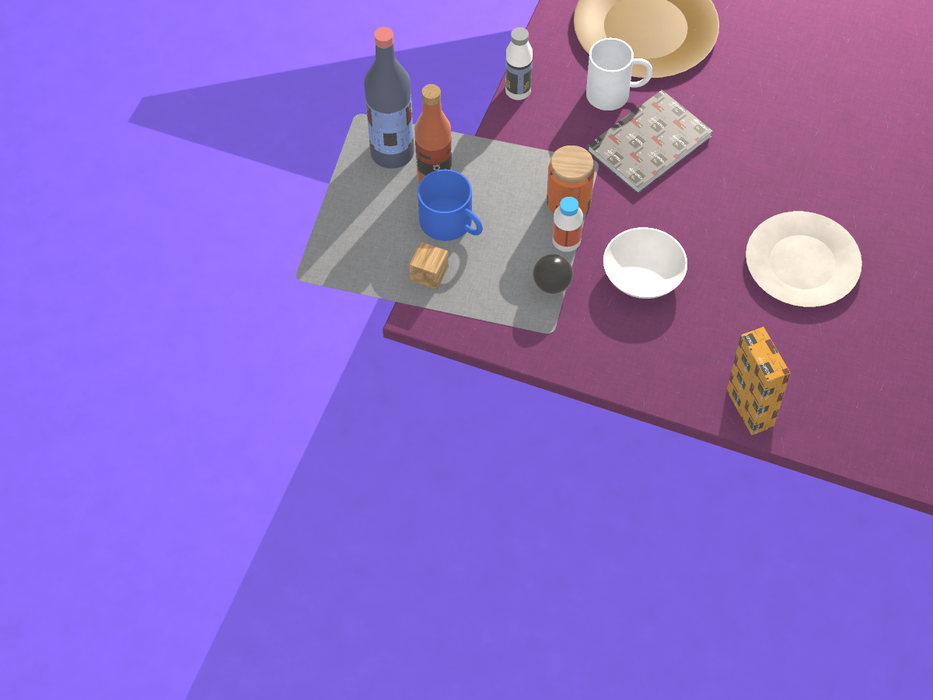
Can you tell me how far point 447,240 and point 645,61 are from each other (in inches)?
18.61

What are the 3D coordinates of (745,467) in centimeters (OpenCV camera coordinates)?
(59.5, 25.0, 356.9)

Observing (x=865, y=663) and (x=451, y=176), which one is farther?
(x=865, y=663)

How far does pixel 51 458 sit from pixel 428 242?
3.974ft

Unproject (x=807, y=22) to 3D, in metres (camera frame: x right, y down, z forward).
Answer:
(0.622, -0.596, 3.052)

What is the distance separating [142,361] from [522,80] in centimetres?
124.3

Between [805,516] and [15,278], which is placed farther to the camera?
[15,278]

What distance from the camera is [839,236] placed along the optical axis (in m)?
2.795

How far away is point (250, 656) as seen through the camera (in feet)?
11.020

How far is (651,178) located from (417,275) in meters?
0.448

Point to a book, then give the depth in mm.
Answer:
[649, 141], 2893 mm

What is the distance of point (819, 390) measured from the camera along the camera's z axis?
8.717 feet

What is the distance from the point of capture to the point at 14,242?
3.882m

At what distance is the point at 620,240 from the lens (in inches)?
109.16

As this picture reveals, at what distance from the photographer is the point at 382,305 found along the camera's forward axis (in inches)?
149.03

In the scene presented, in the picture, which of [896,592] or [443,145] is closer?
[443,145]

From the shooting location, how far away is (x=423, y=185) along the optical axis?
9.140ft

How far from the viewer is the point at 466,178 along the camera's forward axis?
109.31 inches
